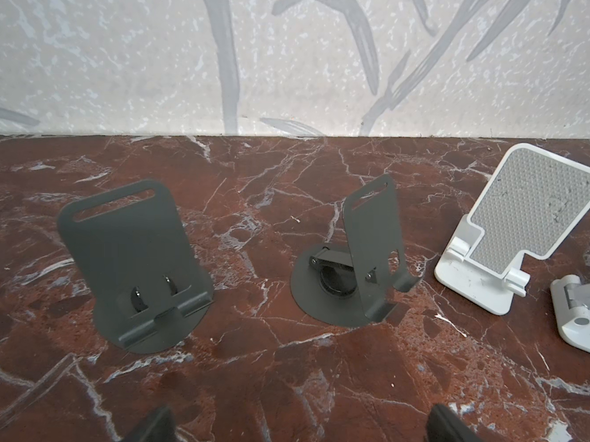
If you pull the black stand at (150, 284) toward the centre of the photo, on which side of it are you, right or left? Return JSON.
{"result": "right"}

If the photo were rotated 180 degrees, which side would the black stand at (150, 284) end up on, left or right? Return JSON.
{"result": "right"}

